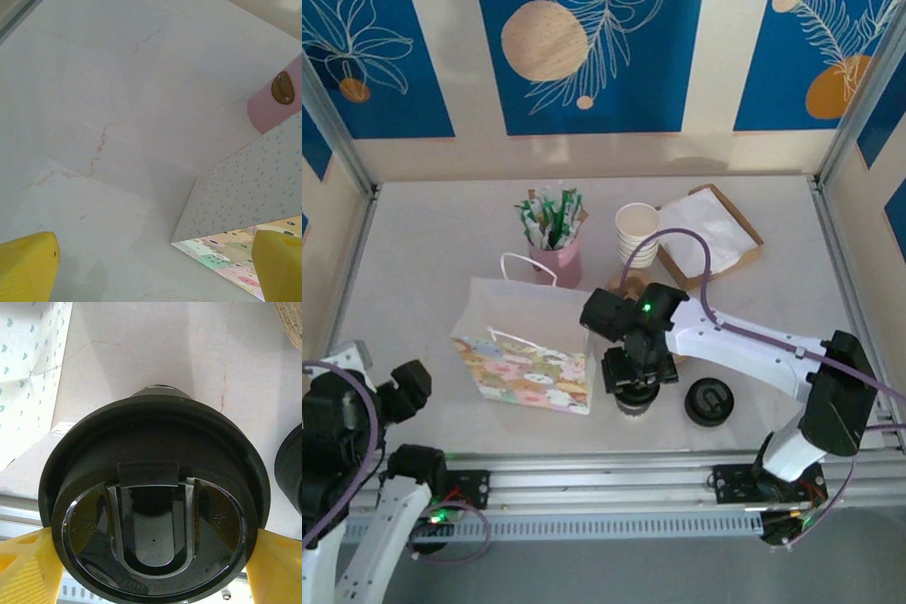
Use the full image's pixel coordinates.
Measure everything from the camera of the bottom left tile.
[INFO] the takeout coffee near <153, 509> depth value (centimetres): 7.9
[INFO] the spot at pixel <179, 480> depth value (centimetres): 7.4
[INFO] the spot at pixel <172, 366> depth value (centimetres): 17.9
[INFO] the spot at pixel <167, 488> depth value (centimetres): 7.6
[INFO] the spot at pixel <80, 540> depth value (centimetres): 8.5
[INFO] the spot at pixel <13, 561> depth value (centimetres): 6.9
